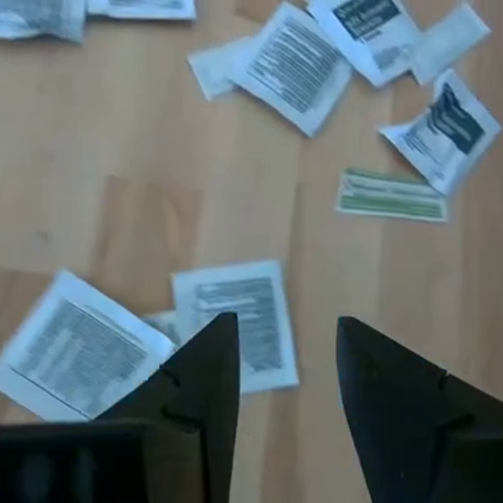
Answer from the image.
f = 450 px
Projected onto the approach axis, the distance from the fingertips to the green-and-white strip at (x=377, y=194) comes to five inches.
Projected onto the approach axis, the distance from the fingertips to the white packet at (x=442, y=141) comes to six inches.
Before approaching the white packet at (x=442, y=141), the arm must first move three inches right and one inch up.
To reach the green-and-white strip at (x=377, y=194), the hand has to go right.
